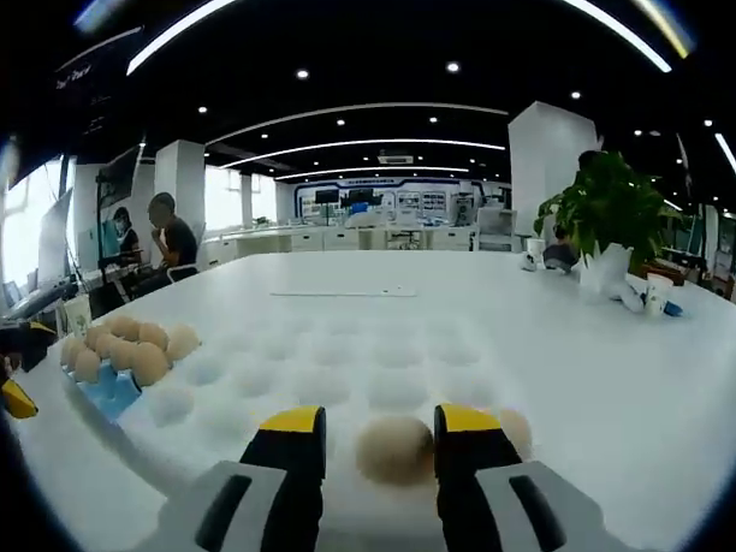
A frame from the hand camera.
**Is pixel <536, 322> out past 43 cm from the camera? Reply YES or NO.**
NO

**the depth at pixel <362, 209> in centimetres?**
around 361 cm

**What's the depth of pixel <354, 378> in this frame in centimetres?**
around 18 cm

